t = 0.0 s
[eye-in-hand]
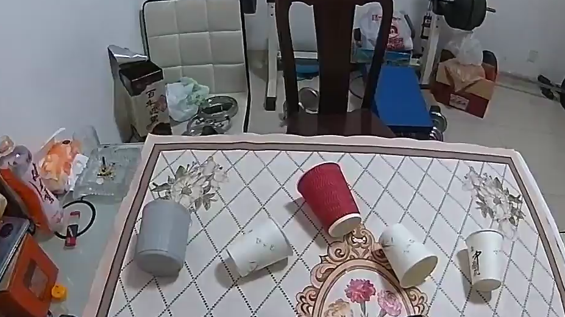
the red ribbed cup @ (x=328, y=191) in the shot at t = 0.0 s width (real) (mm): 74
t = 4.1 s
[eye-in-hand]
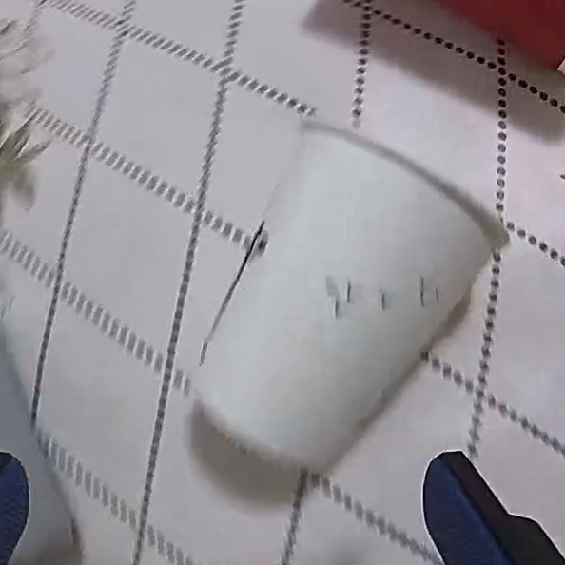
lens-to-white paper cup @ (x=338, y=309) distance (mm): 149
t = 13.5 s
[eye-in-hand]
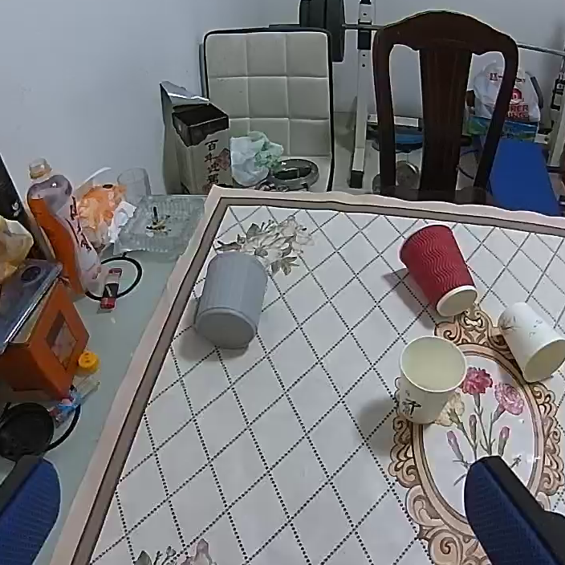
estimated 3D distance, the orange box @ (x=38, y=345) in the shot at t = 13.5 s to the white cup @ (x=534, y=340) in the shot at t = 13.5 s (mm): 599
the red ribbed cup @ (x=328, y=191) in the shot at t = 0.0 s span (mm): 128
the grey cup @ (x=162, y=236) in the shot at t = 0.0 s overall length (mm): 128
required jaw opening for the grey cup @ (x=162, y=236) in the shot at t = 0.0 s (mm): 81
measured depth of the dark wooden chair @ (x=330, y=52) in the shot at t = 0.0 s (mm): 1222
